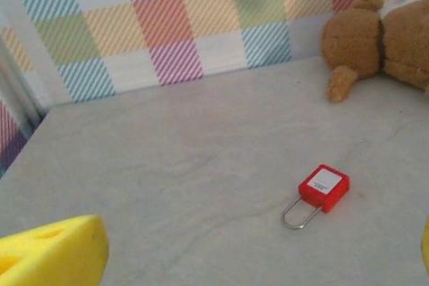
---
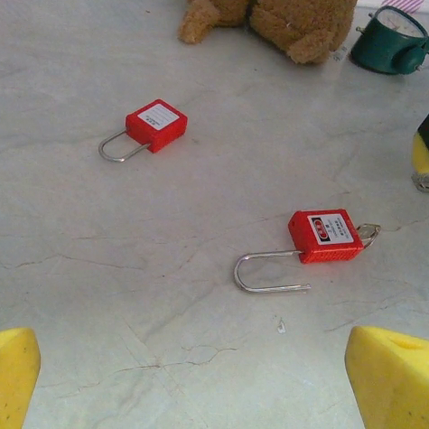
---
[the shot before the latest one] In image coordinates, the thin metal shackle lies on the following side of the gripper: right.
